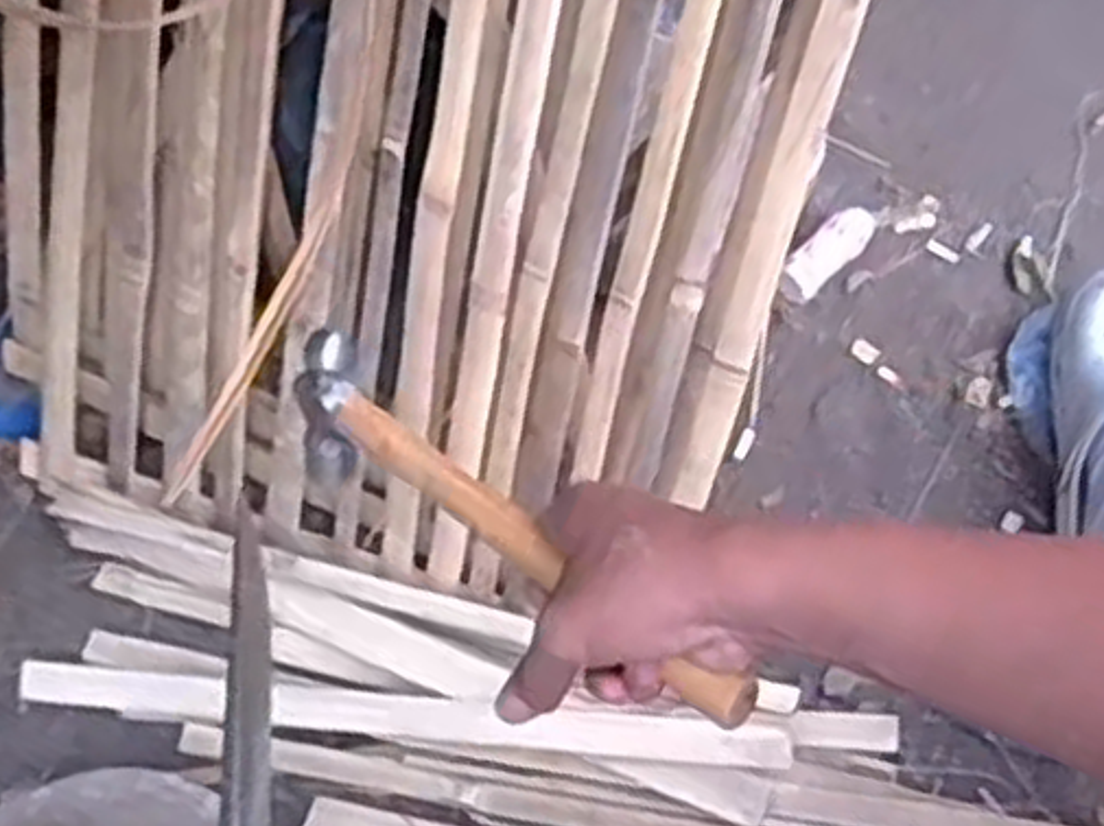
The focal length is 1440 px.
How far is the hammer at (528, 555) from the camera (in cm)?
59.3
